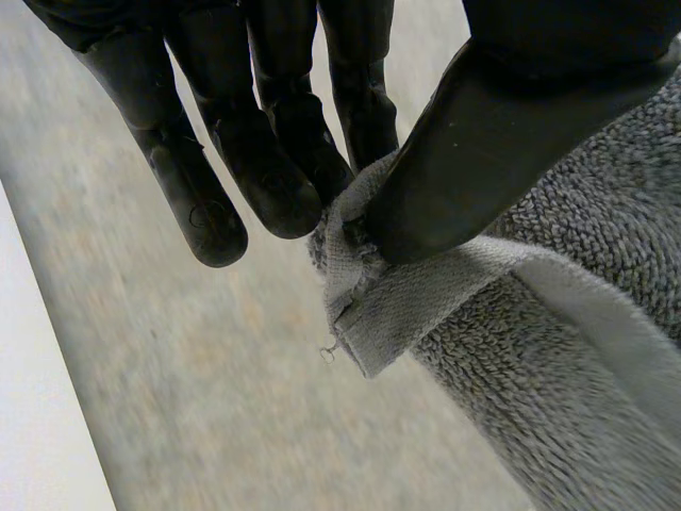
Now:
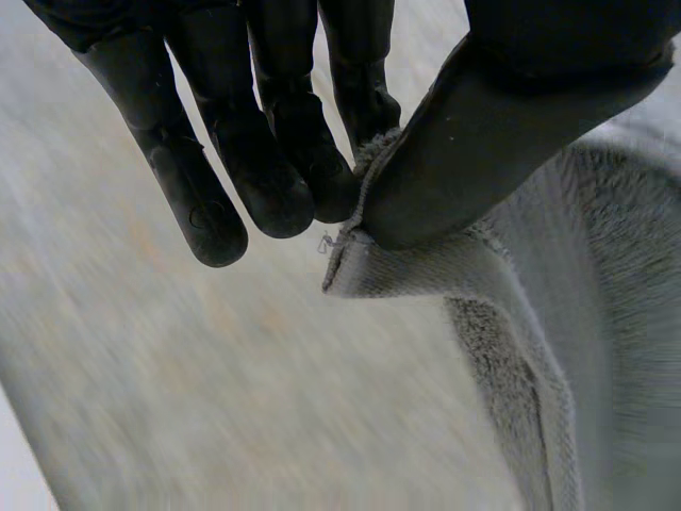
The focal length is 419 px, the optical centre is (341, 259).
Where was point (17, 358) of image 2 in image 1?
[74, 326]
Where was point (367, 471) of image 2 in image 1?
[365, 466]
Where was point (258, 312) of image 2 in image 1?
[283, 311]
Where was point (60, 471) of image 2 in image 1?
[101, 427]
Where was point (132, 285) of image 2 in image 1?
[176, 274]
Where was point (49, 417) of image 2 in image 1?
[96, 381]
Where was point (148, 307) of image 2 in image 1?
[188, 295]
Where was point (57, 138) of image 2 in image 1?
[124, 135]
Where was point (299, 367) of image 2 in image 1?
[315, 366]
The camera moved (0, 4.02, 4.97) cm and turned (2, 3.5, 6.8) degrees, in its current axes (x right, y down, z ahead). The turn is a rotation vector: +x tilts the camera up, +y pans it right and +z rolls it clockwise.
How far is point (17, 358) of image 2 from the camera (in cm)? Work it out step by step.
Same point in image 1: (74, 326)
Lens distortion: small
Corrected for the turn = (74, 326) rotated by (-2, -3.5, -6.8) degrees = (46, 379)
Parallax in x = 46 - 17 = 29 px
Pixels from centre = 46 - 341 = -295 px
Depth = (focal length * move right - pixels from centre * move ahead) / parallax = (419 * 0 - (-295) * 4.97) / 29 = (0 - (-1466.15)) / 29 = 1466.15 / 29 = 50.6 cm
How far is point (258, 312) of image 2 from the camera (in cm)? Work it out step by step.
Same point in image 1: (283, 311)
Lens distortion: small
Corrected for the turn = (283, 311) rotated by (-2, -3.5, -6.8) degrees = (264, 335)
Parallax in y = 335 - 312 = 23 px
Pixels from centre = 335 - 259 = 76 px
Depth = (focal length * move down - pixels from centre * move ahead) / parallax = (419 * 4.02 - 76 * 4.97) / 23 = (1684.38 - 377.72) / 23 = 1306.66 / 23 = 56.8 cm
